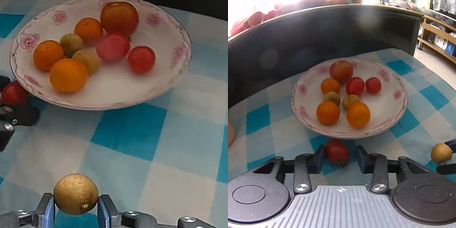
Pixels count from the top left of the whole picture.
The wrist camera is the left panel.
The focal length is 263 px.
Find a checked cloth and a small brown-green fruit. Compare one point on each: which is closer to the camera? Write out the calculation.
Checked cloth: pixel (179, 149), depth ≈ 20.7 cm
Small brown-green fruit: pixel (75, 194), depth ≈ 13.3 cm
Compare the depths: 13.3 < 20.7
Closer: small brown-green fruit
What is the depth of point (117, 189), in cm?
19.9
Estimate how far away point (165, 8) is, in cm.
29.8
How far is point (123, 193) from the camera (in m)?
0.20
